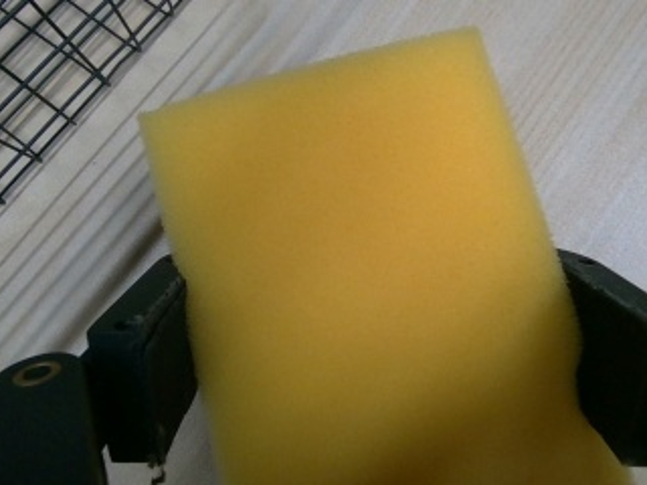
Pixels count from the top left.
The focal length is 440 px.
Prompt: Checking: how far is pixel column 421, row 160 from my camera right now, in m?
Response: It's about 0.078 metres away.

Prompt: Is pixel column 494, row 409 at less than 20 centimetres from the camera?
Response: yes

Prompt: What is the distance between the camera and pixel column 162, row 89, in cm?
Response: Looks like 12.0 centimetres.

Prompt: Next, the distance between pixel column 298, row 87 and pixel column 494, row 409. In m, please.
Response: approx 0.067 metres

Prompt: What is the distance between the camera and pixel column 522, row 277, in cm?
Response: 7.8 centimetres, roughly.

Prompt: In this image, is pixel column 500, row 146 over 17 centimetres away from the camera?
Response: no

